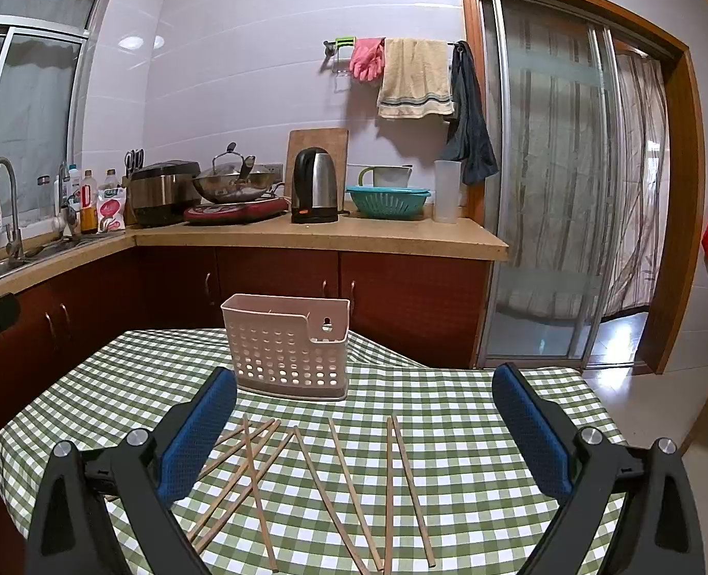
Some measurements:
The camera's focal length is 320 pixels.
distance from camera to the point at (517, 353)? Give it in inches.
63.4 inches, roughly.

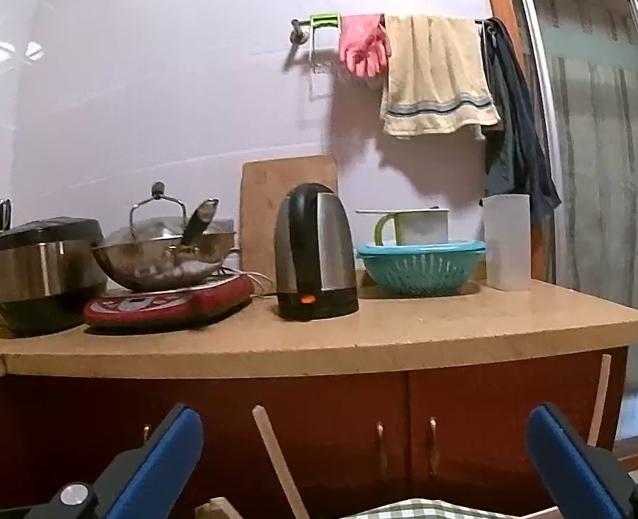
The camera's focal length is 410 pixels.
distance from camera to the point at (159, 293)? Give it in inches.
27.9 inches, roughly.

